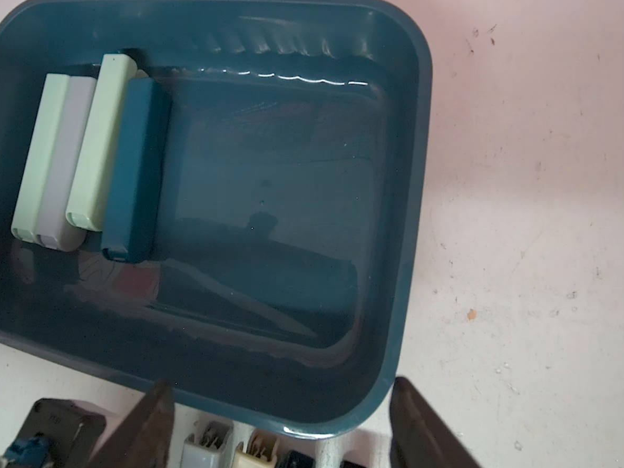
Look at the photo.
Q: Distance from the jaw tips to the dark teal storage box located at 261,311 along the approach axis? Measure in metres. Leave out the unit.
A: 0.145
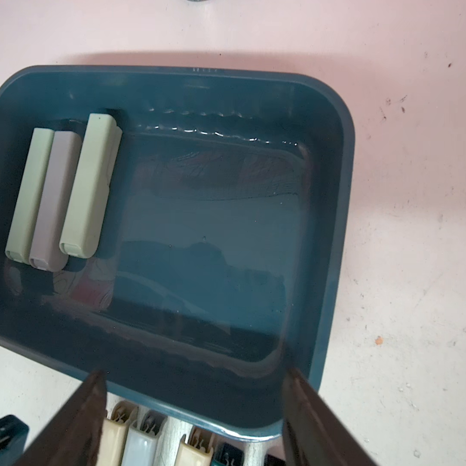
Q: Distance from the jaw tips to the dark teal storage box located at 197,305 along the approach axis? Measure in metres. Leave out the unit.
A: 0.152
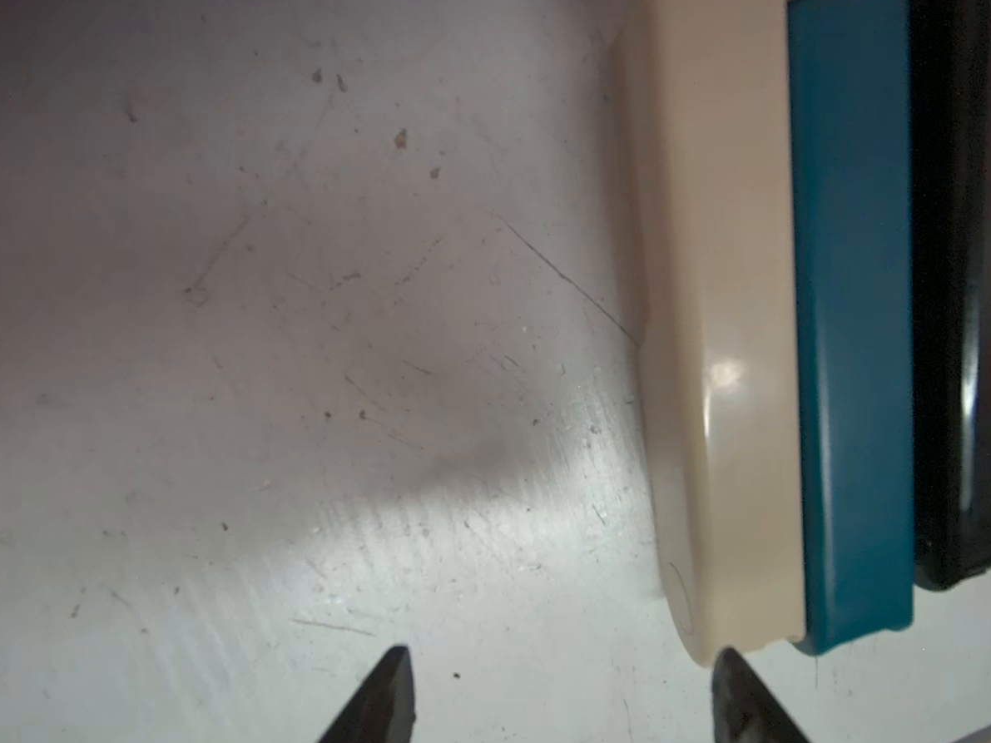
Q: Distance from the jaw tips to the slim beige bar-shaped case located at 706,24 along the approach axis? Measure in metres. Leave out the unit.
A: 0.052
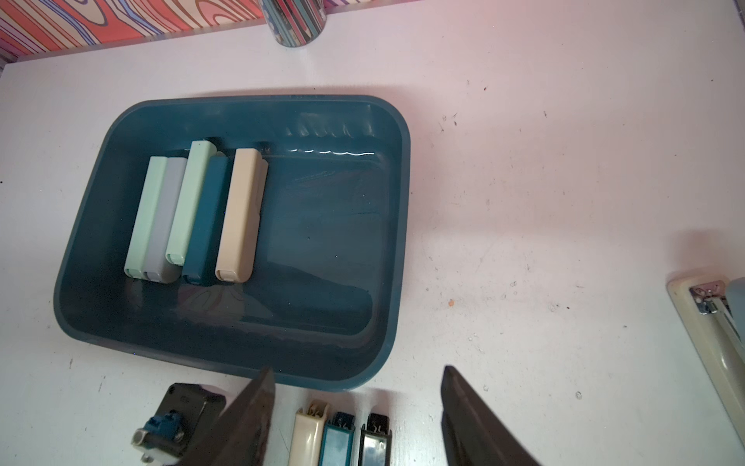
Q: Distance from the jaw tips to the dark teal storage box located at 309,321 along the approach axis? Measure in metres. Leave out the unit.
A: 0.151
